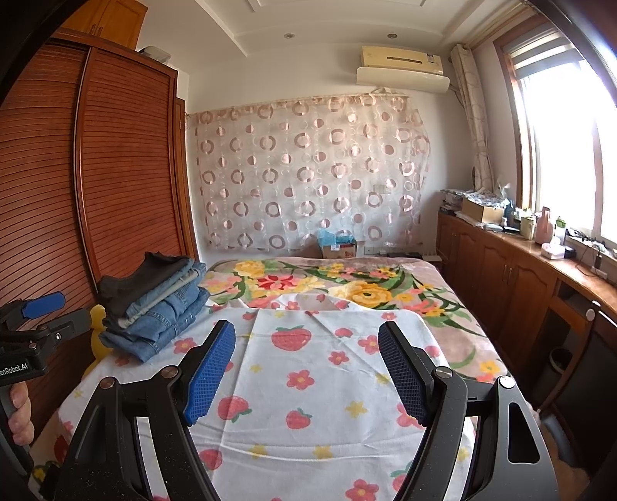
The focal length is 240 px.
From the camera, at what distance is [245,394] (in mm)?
336

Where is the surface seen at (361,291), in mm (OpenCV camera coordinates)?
(297, 104, 1220)

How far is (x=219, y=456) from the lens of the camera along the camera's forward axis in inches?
9.09

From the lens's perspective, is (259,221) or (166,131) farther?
(259,221)

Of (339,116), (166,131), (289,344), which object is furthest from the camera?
(339,116)

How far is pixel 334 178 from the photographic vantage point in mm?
2152

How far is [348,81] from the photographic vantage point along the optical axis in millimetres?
1807

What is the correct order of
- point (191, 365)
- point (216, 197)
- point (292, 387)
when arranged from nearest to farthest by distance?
point (191, 365), point (292, 387), point (216, 197)

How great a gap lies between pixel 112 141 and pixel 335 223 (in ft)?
6.348

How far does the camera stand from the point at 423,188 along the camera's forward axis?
2.052m

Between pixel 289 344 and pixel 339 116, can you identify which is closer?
pixel 289 344

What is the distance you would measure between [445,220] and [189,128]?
2709 mm

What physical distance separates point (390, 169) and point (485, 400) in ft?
7.634

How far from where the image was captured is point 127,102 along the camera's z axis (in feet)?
2.585

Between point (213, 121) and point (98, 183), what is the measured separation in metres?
1.742

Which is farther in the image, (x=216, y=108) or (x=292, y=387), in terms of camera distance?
(x=216, y=108)

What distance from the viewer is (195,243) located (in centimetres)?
240.5

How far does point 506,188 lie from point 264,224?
2230 mm

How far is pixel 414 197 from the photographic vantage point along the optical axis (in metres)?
2.093

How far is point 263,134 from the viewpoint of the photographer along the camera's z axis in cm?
207.7

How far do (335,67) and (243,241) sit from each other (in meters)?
2.003

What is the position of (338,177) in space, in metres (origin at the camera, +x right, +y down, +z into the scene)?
(0.330, -0.847, 2.145)

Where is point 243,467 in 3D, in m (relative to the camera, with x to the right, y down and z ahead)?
(-0.070, 0.233, 0.219)
